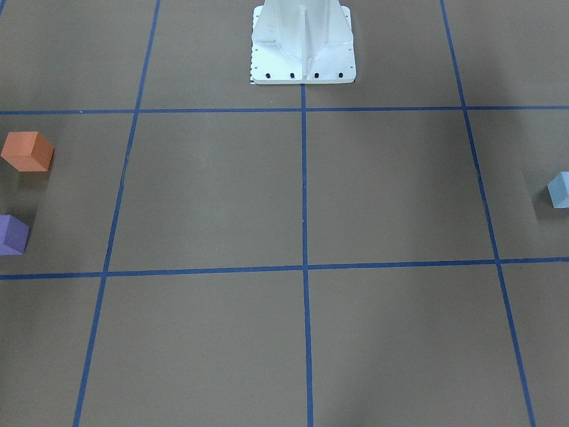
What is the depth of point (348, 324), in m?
0.79
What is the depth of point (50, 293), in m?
0.78
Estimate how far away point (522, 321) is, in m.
0.81
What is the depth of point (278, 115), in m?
0.98
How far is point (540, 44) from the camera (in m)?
1.12
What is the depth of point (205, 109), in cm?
97.8
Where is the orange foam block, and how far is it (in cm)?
(25, 151), 84.2 cm
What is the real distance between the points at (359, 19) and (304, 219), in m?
0.62
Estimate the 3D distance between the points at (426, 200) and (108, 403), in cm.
72.9
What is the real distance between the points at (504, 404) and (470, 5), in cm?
105.1
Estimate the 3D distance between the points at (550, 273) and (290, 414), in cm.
59.1
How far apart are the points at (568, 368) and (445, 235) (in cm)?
33.7
